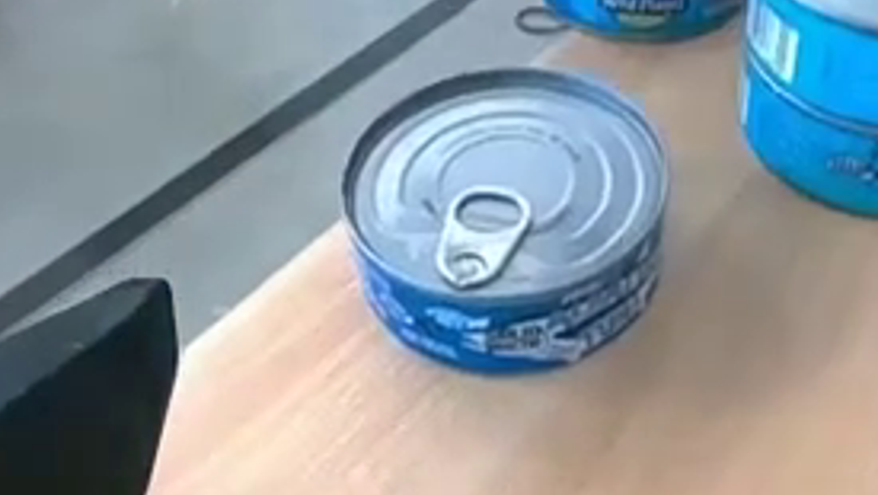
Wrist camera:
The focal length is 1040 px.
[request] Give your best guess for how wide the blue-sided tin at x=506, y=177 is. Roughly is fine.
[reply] 0.08 meters
